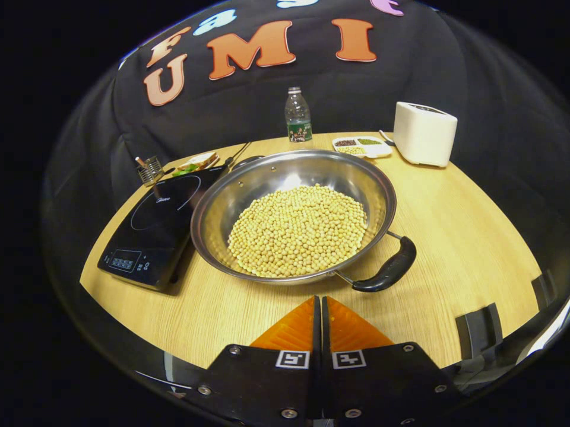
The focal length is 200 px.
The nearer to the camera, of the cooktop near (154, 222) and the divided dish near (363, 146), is the cooktop.
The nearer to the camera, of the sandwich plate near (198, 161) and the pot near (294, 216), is the pot.
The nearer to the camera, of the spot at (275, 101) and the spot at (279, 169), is the spot at (279, 169).
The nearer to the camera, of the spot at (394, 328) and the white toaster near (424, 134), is the spot at (394, 328).
